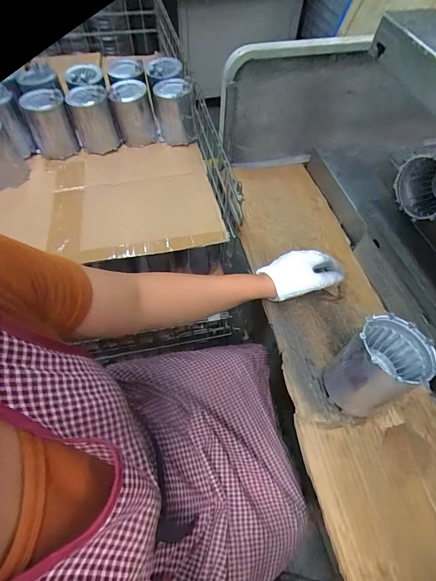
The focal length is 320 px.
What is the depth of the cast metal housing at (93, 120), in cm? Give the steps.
Endpoints: (82, 86), (105, 154)
True span ~ 16.7 cm
Apparent span = sqrt((105 - 82)**2 + (154 - 86)**2) = 72 px
Distance = focal length * true span / apparent span = 320 * 16.7 / 72 = 74.2 cm
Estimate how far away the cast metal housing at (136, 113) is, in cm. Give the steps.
Endpoints: (124, 80), (141, 146)
True span ~ 16.6 cm
Apparent span = sqrt((141 - 124)**2 + (146 - 80)**2) = 68 px
Distance = focal length * true span / apparent span = 320 * 16.6 / 68 = 78.1 cm
